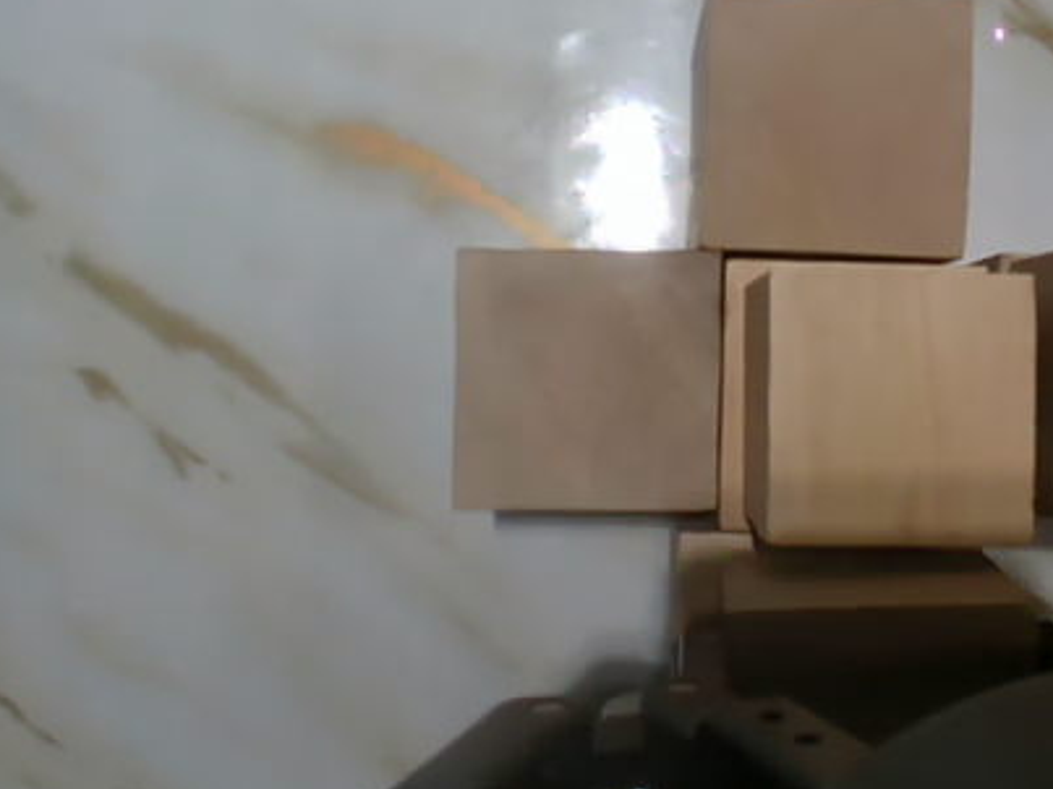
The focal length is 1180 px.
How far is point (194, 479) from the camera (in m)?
0.316
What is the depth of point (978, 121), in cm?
31.9
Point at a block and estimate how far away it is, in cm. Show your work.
Location: (832, 69)
Opposite edges: (695, 118), (967, 129)
Apparent span = sqrt((967 - 695)**2 + (129 - 118)**2) = 272 px
Physical span ~ 5.9 cm
Depth = focal length * physical span / apparent span = 1180 * 5.9 / 272 = 25.6 cm
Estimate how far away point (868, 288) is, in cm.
21.4
